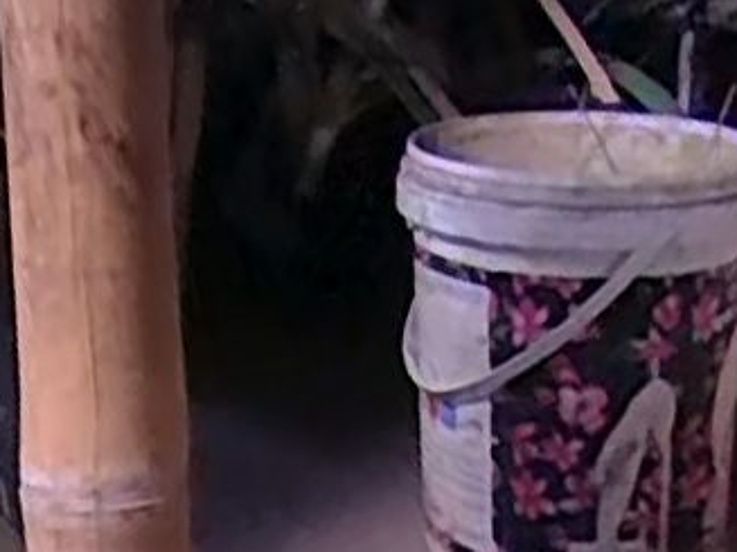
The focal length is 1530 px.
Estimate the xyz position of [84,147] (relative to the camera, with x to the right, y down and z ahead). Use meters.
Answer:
(-0.093, -0.042, 0.502)

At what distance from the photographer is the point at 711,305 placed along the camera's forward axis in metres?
1.234

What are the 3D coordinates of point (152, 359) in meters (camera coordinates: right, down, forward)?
(-0.075, 0.029, 0.530)

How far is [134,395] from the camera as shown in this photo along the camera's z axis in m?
0.523

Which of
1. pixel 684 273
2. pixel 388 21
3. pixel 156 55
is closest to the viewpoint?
pixel 156 55

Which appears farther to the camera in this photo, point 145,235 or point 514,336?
point 514,336

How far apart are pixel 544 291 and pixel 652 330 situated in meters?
0.093

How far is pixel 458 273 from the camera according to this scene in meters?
1.234

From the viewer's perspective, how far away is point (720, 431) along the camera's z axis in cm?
128.8

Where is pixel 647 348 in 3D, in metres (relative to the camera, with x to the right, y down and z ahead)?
(0.224, 0.058, 1.221)

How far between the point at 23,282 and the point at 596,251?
0.732 metres

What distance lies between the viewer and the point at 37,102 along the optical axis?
498 mm

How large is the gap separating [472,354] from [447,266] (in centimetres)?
7.8

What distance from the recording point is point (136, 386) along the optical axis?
1.722ft

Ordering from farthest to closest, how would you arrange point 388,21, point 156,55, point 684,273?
1. point 388,21
2. point 684,273
3. point 156,55

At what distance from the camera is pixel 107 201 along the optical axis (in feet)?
1.660

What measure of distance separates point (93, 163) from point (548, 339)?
76.3 cm

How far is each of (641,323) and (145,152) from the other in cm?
74.9

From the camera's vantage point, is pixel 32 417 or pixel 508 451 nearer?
pixel 32 417

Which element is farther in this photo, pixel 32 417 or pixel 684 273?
pixel 684 273

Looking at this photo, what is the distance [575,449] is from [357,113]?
2.430ft

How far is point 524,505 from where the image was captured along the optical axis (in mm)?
1276

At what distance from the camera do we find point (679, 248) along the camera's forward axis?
119.7cm
